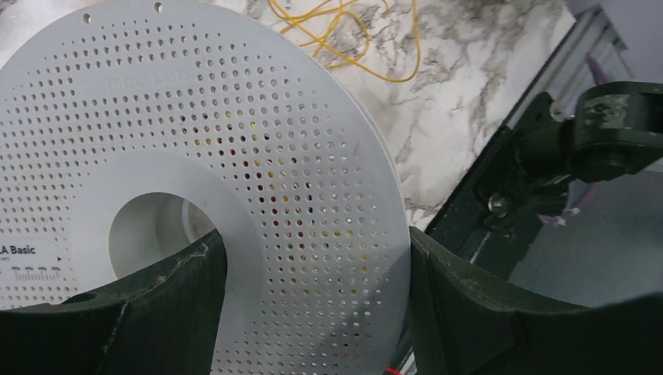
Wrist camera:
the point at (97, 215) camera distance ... 12.9 centimetres
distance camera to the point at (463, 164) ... 39.8 centimetres
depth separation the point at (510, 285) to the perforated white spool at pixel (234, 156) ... 3.8 centimetres
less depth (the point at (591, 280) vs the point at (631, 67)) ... the point at (591, 280)
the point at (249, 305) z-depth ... 13.2 centimetres
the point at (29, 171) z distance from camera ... 13.1 centimetres
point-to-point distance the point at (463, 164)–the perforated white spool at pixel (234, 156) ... 33.5 centimetres
